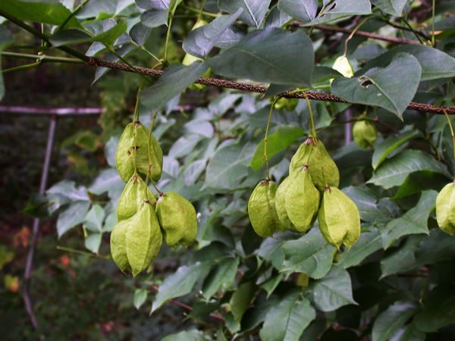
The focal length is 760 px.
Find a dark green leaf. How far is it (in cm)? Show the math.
Position in the image: (268, 57)
Endpoints: (208, 61), (313, 56)
Span in pixels = √((313 − 208)² + (61 − 56)²) = 105 px
True span ≈ 5.4 cm
Distance from the camera = focal length × true span ÷ span in pixels = 760 × 5.4 ÷ 105 = 39.1 cm
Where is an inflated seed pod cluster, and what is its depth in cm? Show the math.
Position in the image: (145, 206)
Endpoints: (136, 121), (147, 267)
Span in pixels = √((147 − 136)² + (267 − 121)²) = 146 px
True span ≈ 8.9 cm
Distance from the camera = focal length × true span ÷ span in pixels = 760 × 8.9 ÷ 146 = 46.3 cm
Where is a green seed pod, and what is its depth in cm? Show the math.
Position in the image: (142, 239)
Endpoints: (135, 276), (149, 202)
Span in pixels = √((149 − 135)² + (276 − 202)²) = 75 px
True span ≈ 4.4 cm
Distance from the camera = focal length × true span ÷ span in pixels = 760 × 4.4 ÷ 75 = 44.6 cm
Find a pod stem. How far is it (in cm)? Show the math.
Position in the image: (134, 124)
Endpoints: (134, 172), (142, 81)
Span in pixels = √((142 − 134)² + (172 − 81)²) = 91 px
True span ≈ 5.9 cm
Distance from the camera = focal length × true span ÷ span in pixels = 760 × 5.9 ÷ 91 = 49.3 cm
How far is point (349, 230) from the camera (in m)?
0.449
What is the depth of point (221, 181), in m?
0.691
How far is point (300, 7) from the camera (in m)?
0.467
